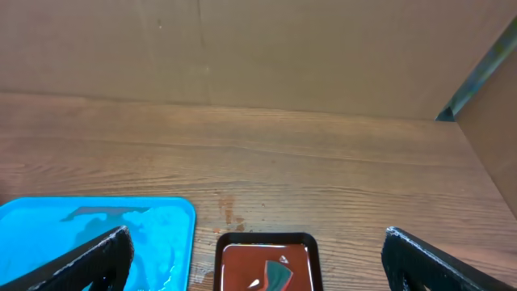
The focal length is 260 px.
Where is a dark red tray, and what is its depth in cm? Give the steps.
Location: (235, 267)
Endpoints: (215, 261), (319, 261)
Size in the image = 319 - 215 = 104 px
Physical size ≈ 19.4 cm
Distance from the camera = focal length * physical size / size in the image = 260 * 19.4 / 104 = 48.5 cm
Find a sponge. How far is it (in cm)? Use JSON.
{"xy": [276, 276], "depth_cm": 47.6}
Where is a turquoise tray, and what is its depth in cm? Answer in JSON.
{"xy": [48, 223], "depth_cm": 53.2}
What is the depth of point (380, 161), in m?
0.66
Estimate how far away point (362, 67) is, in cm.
65.6
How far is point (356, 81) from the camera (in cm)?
68.7
